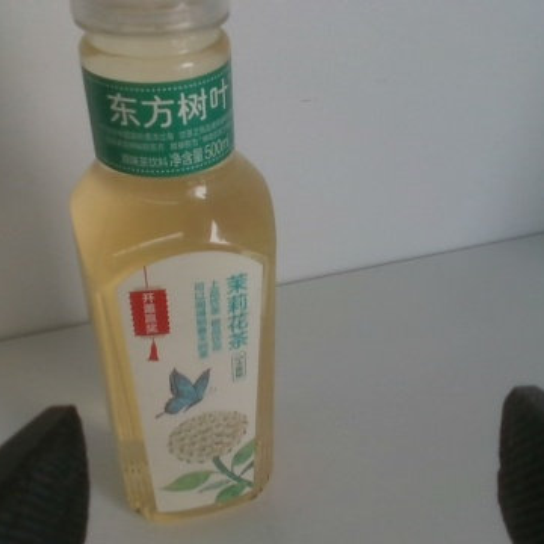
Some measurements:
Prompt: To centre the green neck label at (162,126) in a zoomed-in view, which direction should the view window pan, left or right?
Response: left

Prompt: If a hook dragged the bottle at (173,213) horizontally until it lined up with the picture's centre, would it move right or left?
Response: right

